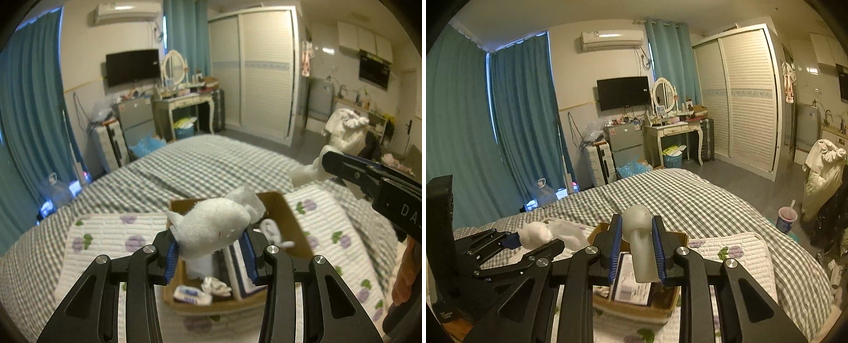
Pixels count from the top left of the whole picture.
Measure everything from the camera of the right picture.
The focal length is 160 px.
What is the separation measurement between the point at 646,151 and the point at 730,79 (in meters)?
1.660

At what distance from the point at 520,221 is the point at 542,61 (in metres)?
2.107

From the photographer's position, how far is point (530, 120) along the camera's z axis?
1.712m

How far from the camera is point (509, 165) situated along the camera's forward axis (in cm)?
171.0

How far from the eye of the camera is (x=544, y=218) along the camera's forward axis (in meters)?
0.549

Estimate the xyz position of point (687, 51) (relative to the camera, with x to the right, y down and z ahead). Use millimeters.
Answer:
(844, -2093, 2014)

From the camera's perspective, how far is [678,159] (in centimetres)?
220.5

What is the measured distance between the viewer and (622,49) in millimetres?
1791

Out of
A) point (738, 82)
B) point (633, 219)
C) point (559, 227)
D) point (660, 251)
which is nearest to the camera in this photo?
point (660, 251)

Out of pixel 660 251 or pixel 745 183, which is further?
pixel 745 183

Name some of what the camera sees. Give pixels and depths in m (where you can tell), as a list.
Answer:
- flat pack [634,282]
- grey checked bedspread [689,195]: 0.582 m
- straw [792,203]
- box [637,309]: 0.190 m

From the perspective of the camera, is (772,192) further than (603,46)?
No

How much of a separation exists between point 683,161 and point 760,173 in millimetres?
1249

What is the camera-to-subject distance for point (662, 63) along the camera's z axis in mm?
2014

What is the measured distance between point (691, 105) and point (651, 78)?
79.1cm

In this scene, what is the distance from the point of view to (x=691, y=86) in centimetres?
230.0

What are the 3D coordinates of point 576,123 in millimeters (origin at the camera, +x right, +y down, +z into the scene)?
(-797, -699, 1948)

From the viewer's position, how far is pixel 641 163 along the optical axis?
171.5cm
